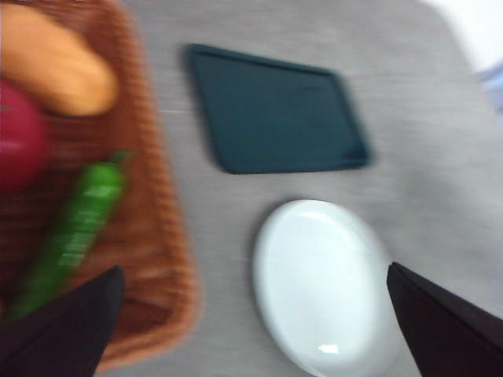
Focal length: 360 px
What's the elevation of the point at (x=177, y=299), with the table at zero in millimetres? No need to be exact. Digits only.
64
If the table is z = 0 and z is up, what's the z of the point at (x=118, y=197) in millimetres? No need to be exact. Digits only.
25
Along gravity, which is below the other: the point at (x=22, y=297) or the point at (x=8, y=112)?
point at (x=22, y=297)
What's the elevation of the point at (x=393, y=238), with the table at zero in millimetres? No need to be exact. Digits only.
0
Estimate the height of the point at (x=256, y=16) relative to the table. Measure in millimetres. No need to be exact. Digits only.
0
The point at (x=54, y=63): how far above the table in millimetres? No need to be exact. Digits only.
66
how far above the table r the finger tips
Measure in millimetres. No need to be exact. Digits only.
209
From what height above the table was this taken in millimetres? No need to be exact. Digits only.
315
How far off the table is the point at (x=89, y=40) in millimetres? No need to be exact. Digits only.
37
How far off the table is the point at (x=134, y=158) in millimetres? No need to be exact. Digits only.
49
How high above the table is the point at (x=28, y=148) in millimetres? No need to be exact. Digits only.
63
